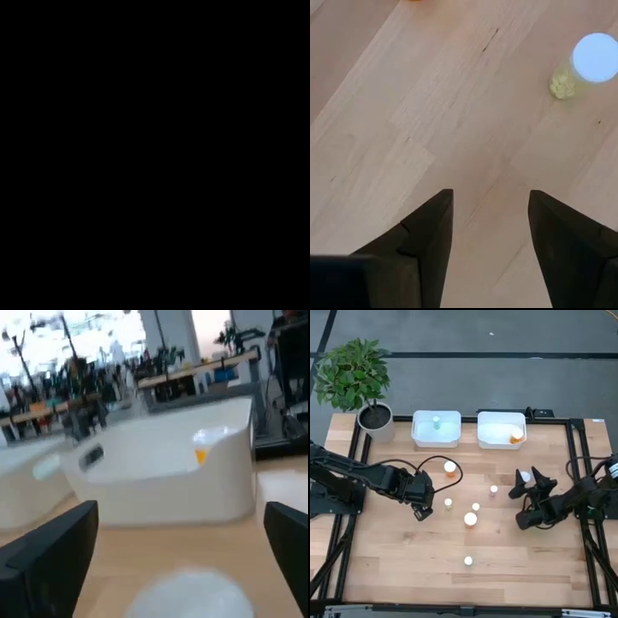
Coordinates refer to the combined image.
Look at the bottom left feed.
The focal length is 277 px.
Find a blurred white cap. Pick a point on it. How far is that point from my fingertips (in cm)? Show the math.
Where the fingertips would meet: at (184, 510), depth ~ 10.9 cm
Blurred white cap: at (187, 597), depth ~ 18.7 cm
Forward = object depth - fingertip depth = 18.7 - 10.9 = 7.8 cm
Right of the fingertips ~ 1.0 cm
Down from the fingertips ~ 7.2 cm
Total distance = sqrt(forward**2 + right**2 + down**2) = sqrt(7.8**2 + 1.0**2 + 7.2**2) = 10.7 cm
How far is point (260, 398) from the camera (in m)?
2.865
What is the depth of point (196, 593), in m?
0.187
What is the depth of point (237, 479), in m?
0.231
